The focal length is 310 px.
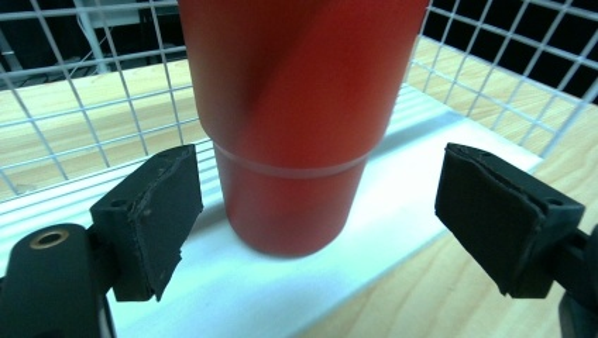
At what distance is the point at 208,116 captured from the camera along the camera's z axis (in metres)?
0.111

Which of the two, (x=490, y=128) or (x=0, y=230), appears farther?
(x=490, y=128)

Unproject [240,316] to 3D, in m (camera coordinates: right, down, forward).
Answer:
(-0.027, 0.067, 0.140)

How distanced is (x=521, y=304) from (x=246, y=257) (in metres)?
0.156

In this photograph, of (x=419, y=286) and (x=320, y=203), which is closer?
(x=320, y=203)

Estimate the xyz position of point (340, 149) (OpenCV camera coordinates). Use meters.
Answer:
(0.014, -0.007, 0.107)

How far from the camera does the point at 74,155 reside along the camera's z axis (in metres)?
0.234

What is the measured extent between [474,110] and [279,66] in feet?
1.026

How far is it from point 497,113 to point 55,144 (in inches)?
16.56

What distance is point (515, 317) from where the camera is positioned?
16.4 centimetres

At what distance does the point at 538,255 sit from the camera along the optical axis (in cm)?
6.9

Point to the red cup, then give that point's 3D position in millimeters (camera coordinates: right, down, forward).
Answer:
(296, 120), at (-1, -15, 96)

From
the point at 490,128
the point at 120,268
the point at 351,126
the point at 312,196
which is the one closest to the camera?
the point at 120,268

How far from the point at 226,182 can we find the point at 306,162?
0.165ft

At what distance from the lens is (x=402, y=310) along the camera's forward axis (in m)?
0.162

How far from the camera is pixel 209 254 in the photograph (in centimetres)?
16.2

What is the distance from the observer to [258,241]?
0.156 meters

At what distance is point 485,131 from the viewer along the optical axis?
0.940 ft
